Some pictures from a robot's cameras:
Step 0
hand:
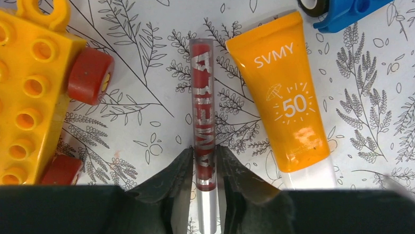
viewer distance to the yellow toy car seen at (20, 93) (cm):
9.7
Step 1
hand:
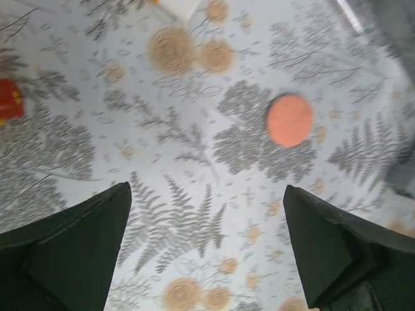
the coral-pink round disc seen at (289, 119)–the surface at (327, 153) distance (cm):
6.9
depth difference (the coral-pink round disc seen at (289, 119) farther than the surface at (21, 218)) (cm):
5.4
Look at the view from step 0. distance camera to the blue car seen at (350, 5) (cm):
11.0
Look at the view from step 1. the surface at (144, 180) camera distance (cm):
25.2
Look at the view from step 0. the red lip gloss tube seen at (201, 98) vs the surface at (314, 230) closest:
surface at (314, 230)
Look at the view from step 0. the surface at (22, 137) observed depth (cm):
10.4
